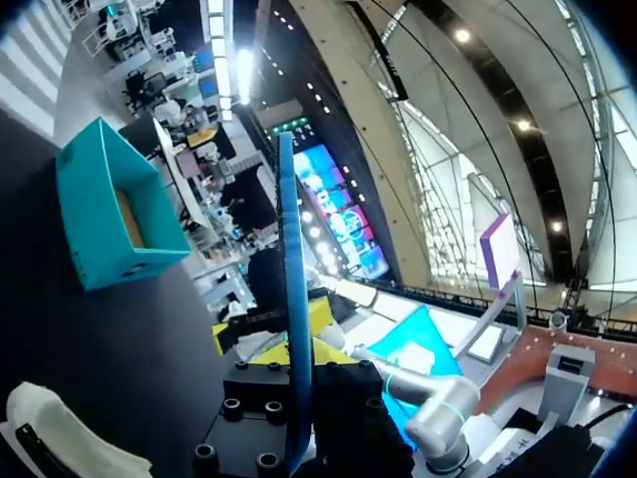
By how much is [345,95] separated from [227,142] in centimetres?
341.3

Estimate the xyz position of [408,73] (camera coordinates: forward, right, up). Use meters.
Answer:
(4.546, 2.311, 4.178)

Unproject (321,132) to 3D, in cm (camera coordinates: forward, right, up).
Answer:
(696.3, 13.2, 338.3)

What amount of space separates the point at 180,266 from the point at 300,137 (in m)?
6.888

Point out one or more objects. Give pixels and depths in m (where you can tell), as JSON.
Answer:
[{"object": "shoe", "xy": [67, 445]}, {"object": "insole", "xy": [294, 299], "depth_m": 0.075}]

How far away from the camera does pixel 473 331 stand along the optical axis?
5.821ft

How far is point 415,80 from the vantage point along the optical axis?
4.523m

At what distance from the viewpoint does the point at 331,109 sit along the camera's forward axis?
20.010 feet

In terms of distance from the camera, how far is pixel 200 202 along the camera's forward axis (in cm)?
269.5

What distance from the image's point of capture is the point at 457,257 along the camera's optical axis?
5299 mm

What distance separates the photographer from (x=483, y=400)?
1.578m

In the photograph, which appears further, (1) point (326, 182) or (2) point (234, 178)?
(1) point (326, 182)

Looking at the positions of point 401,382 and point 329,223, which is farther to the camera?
point 329,223

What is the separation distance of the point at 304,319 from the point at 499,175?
578.1 cm

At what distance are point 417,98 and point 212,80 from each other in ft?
17.902

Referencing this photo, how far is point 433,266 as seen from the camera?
6181 mm

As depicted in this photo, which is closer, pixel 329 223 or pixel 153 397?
pixel 153 397

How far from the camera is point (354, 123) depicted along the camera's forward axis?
219.20 inches
